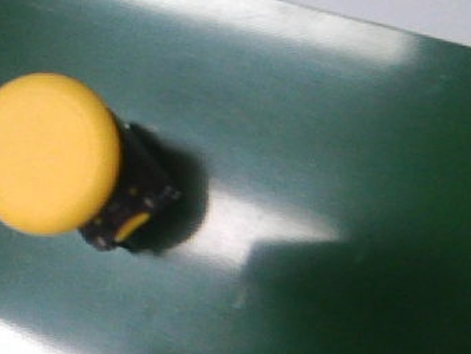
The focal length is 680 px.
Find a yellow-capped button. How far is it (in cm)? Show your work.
Location: (46, 141)
Edge pixels: (44, 73), (44, 234)
Size in the image = 234 - 73 = 161 px
True size ~ 3.9 cm
Depth = focal length * true size / size in the image = 680 * 3.9 / 161 = 16.5 cm
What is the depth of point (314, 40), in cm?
21.7
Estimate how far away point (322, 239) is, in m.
0.216
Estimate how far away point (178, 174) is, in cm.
22.7
